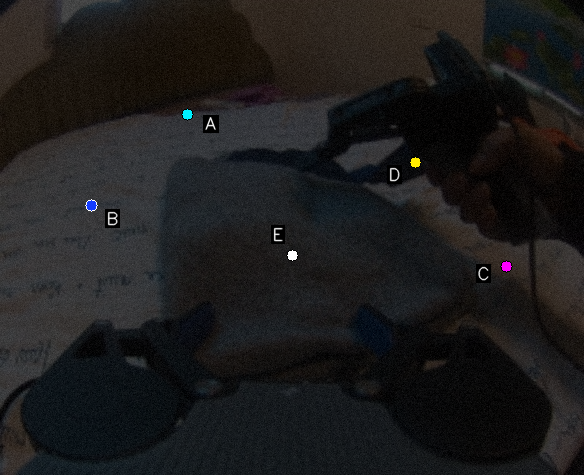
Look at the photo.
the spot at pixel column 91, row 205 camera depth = 10 inches
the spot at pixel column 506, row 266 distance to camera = 8 inches
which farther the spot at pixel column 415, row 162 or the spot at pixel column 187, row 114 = the spot at pixel column 187, row 114
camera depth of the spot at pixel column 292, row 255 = 6 inches
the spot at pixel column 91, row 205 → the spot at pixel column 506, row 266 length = 18 inches
